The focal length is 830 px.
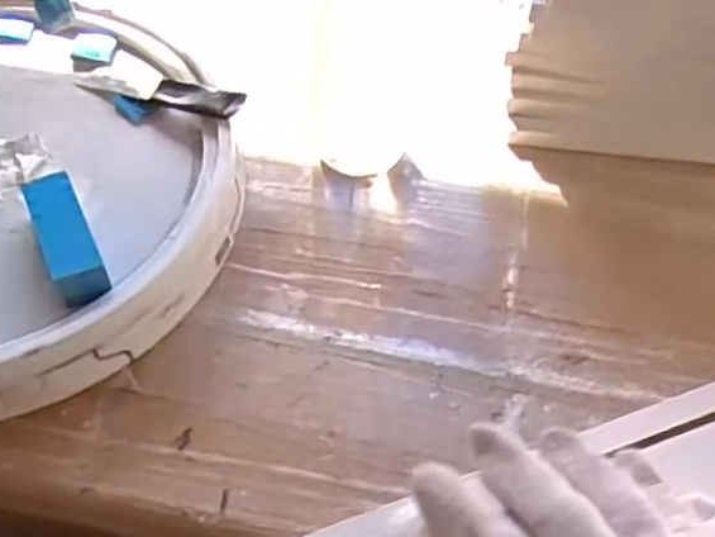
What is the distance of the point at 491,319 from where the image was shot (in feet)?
1.43

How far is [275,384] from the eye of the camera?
400 millimetres

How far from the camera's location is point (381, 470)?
0.37 metres

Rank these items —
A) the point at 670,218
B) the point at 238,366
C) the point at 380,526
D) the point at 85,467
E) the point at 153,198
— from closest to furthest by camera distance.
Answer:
the point at 380,526, the point at 85,467, the point at 238,366, the point at 153,198, the point at 670,218

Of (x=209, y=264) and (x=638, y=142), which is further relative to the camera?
(x=638, y=142)

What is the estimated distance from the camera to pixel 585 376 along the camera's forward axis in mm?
417

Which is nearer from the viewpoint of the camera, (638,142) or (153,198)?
(153,198)

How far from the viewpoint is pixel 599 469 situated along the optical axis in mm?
328

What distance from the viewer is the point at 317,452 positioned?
37.9 cm

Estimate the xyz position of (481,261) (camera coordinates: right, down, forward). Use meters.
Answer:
(0.068, -0.004, 0.459)

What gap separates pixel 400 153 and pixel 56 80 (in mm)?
214

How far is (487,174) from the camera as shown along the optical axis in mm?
500

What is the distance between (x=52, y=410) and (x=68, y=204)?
0.339ft

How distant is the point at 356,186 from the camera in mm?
491

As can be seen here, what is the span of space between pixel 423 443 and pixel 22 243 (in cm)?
22.7

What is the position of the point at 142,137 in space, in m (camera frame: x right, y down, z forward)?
(-0.125, -0.076, 0.476)

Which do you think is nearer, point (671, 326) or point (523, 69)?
point (671, 326)

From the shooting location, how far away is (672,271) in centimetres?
47.0

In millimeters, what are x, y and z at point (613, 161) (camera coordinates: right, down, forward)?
(154, -65, 511)

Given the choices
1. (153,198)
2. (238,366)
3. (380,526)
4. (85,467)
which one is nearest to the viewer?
(380,526)

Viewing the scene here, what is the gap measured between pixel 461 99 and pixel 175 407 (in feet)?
0.87

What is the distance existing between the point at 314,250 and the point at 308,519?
6.13 inches

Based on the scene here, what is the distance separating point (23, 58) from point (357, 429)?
12.56 inches
